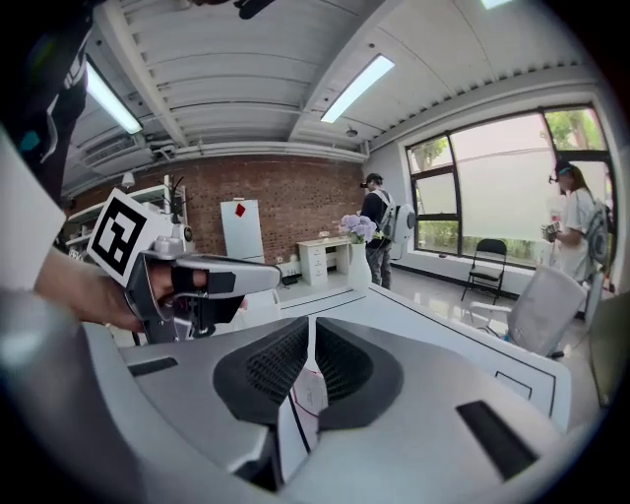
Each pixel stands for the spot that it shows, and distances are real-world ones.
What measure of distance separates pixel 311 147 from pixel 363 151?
53.68 inches

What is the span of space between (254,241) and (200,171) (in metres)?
1.706

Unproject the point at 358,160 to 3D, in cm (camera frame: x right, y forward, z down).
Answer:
(108.5, 316.2, -203.9)

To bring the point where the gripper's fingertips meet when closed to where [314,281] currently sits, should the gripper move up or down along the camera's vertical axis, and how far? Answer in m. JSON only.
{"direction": "down", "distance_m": 0.561}

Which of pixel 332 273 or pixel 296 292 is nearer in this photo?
pixel 296 292

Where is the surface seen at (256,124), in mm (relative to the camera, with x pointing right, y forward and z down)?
(-953, 1985, -2054)

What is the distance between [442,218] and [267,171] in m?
3.377

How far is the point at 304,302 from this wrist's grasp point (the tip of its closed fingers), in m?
0.475

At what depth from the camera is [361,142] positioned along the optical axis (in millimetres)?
2918

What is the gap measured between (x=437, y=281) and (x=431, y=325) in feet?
8.404

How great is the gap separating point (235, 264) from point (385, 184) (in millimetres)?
3527

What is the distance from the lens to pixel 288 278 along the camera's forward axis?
9.527 ft

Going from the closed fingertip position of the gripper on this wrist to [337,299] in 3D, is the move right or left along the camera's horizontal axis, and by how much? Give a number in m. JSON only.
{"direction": "right", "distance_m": 0.100}

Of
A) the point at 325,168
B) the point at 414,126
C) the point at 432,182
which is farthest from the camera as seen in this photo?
the point at 325,168

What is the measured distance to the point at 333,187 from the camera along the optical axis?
3.136 metres

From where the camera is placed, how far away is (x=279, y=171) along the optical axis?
8.734 feet

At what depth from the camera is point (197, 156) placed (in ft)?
6.139

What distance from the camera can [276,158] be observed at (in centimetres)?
260.4

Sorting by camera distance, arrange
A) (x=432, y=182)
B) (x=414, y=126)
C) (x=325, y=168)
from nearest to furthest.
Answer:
(x=414, y=126) < (x=432, y=182) < (x=325, y=168)

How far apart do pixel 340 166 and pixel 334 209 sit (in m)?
1.021

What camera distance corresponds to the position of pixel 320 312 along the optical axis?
18.81 inches

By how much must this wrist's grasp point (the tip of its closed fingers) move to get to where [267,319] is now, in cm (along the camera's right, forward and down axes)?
(-13.6, 31.8, 17.4)

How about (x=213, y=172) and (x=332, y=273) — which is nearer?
(x=213, y=172)

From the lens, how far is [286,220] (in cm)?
285.2

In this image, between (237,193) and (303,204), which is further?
(303,204)

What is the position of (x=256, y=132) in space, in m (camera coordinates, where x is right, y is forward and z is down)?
(-1.032, 2.208, -2.079)

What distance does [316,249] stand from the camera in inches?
99.32
